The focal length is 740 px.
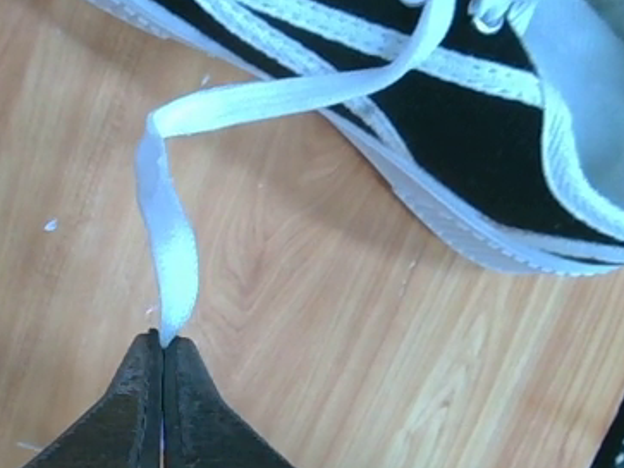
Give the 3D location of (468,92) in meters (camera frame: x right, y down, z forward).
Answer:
(0.032, -0.030, 0.167)

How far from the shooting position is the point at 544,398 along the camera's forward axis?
0.30 m

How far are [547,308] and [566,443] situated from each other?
5.9 centimetres

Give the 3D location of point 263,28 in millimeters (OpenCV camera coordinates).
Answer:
(-11, -44, 162)

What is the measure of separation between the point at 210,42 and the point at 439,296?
135 mm

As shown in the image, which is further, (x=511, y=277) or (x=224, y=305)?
(x=511, y=277)

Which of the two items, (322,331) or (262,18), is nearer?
(262,18)

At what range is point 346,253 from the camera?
0.814 ft

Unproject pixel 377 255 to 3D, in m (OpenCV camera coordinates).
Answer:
(0.020, 0.007, 0.253)

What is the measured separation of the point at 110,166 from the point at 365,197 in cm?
8.4

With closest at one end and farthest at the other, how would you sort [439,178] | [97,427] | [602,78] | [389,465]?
[97,427] → [439,178] → [602,78] → [389,465]

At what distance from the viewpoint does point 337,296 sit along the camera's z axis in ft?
0.82

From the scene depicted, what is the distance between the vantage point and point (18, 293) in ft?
0.66

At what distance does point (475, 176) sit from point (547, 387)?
144mm

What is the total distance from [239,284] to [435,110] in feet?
0.29

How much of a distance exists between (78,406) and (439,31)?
145 millimetres

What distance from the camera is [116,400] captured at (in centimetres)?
10.3

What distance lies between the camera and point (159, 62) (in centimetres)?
20.8

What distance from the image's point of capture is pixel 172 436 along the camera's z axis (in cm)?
9.2

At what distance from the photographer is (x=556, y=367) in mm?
299

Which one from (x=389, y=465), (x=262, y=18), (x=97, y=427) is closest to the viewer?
(x=97, y=427)

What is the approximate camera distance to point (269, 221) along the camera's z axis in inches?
9.18
